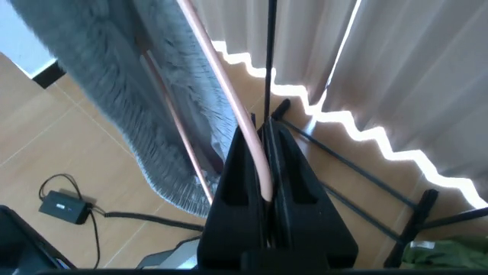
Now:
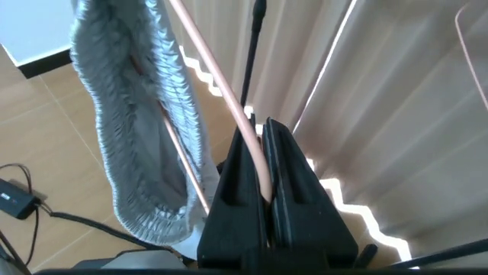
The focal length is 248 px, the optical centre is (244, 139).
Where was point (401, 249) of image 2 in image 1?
[465, 188]
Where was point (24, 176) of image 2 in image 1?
[71, 184]
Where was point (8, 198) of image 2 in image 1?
[63, 207]
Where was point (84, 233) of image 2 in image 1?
[139, 227]
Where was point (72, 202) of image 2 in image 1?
[120, 201]
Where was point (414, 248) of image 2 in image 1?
[480, 186]
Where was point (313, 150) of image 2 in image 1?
[351, 101]
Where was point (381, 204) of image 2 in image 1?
[438, 146]
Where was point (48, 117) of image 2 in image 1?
[74, 123]
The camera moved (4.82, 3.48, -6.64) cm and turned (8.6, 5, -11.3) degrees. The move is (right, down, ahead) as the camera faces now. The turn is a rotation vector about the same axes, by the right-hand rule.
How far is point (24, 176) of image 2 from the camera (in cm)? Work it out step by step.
Same point in image 1: (71, 184)
Lens distortion: too large to triangulate
Depth by eye ~ 114.7 cm
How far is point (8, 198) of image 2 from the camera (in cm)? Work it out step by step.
Same point in image 1: (63, 207)
Lens distortion: too large to triangulate
Depth by eye ~ 105.3 cm
